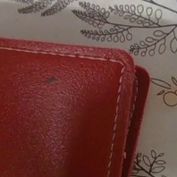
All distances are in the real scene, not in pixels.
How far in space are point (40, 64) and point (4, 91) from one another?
1.6cm

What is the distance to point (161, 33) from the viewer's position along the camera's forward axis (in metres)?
0.120

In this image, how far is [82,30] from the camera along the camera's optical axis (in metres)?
0.126

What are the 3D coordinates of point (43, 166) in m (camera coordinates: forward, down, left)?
(0.111, 0.025, 0.015)

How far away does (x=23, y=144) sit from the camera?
0.368 feet

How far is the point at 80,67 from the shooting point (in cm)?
10.5

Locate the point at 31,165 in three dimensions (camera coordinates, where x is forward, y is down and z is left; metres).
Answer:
(0.112, 0.025, 0.019)

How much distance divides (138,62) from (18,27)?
1.83 inches

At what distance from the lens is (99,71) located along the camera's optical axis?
10.4 cm

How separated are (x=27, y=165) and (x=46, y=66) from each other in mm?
33

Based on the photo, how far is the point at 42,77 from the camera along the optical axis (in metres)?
0.108

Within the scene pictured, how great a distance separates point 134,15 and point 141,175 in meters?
0.056

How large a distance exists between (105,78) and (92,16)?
1.22 inches

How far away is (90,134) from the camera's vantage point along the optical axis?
0.349 feet

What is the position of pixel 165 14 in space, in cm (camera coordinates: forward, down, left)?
(12.0, -2.5, -2.6)

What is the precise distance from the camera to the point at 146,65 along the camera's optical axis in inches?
4.82

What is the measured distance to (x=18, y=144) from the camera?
11.3 cm
